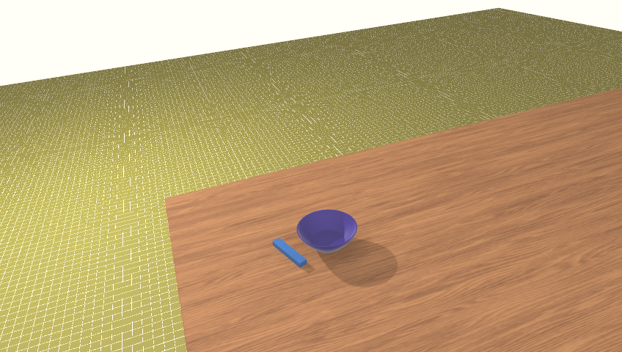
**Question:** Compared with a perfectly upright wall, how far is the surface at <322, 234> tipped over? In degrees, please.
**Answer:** 89

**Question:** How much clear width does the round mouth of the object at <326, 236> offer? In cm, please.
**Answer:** 9.5

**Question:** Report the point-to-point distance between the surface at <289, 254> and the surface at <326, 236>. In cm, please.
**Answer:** 7.4

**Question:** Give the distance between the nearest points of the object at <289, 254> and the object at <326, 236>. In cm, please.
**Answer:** 1.8

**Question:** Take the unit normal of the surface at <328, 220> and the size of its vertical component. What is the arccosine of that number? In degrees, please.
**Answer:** 53

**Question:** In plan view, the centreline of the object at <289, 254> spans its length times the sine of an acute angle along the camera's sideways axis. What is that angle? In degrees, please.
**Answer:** 37

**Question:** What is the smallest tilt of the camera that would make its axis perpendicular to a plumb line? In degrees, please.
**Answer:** 31

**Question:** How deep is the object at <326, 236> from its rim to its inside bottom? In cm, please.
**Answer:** 2.8

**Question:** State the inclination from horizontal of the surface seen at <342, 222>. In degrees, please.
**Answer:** 54

